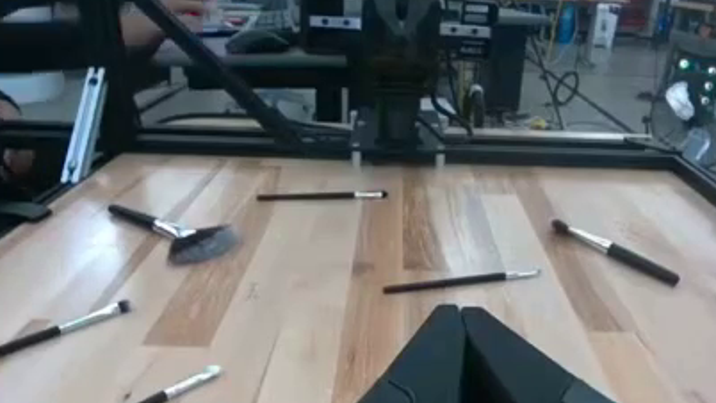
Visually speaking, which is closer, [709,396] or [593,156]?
[709,396]

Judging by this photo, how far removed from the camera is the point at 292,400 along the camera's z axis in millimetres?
350

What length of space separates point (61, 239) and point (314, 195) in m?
0.25

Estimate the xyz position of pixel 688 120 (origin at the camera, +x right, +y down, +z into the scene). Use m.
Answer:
(1.892, -0.465, 3.191)

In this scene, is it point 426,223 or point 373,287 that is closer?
point 373,287

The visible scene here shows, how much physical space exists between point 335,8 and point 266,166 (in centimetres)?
24.9

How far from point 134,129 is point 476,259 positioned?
0.51 m

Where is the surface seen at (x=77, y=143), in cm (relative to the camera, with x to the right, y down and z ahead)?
(-32.5, -6.7, 70.6)

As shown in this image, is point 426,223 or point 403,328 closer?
point 403,328

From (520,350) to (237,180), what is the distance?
63.7cm

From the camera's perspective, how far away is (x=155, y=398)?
348 millimetres

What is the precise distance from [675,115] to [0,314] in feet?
11.53

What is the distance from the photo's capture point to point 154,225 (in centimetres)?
56.5

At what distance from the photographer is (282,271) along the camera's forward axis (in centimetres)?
49.5

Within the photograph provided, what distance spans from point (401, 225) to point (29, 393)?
0.34 meters

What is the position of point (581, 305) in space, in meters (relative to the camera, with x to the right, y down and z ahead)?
(0.178, 0.083, 0.446)

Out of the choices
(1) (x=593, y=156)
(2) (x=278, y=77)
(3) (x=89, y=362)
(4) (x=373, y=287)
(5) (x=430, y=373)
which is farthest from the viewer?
(2) (x=278, y=77)

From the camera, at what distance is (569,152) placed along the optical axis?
0.77 m

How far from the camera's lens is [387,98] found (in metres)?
0.73

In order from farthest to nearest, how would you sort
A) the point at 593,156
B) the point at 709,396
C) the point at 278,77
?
the point at 278,77
the point at 593,156
the point at 709,396

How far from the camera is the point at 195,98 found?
1.08 meters

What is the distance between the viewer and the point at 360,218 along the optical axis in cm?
60.0

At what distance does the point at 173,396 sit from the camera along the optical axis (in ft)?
1.16
